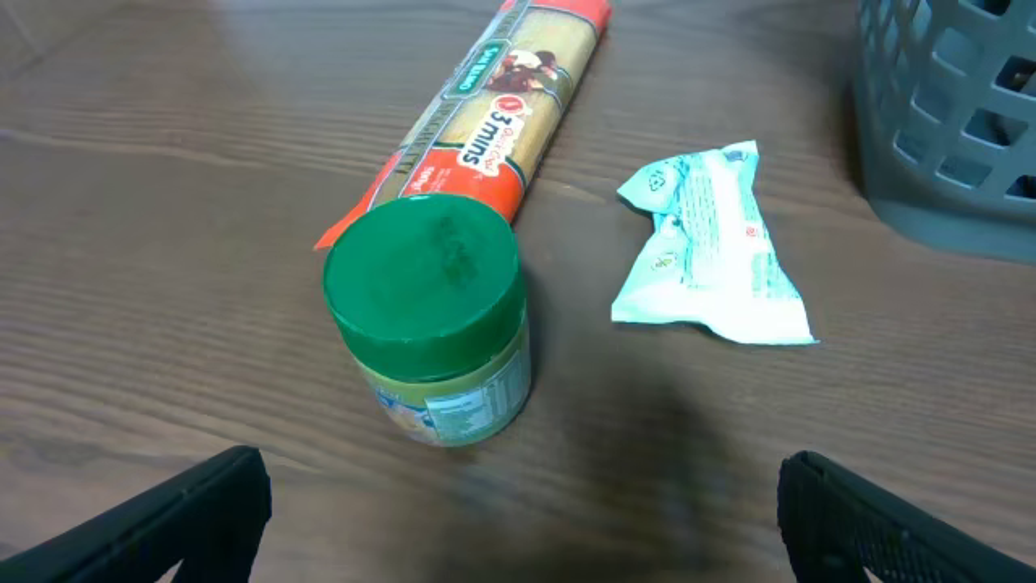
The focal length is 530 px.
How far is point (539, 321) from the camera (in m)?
0.26
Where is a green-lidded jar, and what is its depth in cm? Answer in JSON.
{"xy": [423, 269], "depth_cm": 17.1}
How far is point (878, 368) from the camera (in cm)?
23.0
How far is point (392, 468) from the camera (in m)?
0.21
